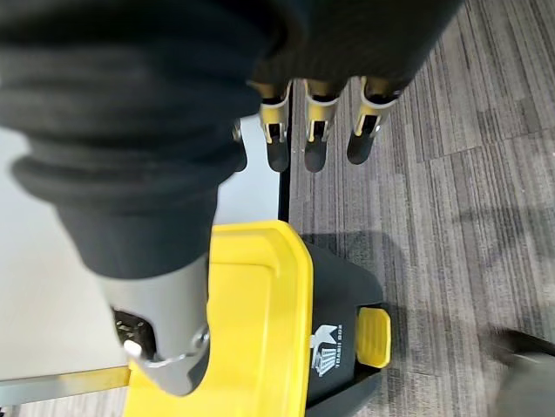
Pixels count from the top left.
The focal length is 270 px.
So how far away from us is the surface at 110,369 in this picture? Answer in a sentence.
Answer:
The surface at 110,369 has a depth from the camera of 401 millimetres.
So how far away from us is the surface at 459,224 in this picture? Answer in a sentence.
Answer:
The surface at 459,224 has a depth from the camera of 565 millimetres.
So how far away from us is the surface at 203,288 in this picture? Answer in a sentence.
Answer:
The surface at 203,288 has a depth from the camera of 70 millimetres.
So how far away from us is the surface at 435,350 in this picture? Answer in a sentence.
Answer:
The surface at 435,350 has a depth from the camera of 524 millimetres.
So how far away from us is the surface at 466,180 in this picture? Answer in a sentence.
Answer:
The surface at 466,180 has a depth from the camera of 582 millimetres.
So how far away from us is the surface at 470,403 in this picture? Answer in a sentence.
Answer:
The surface at 470,403 has a depth from the camera of 474 millimetres.
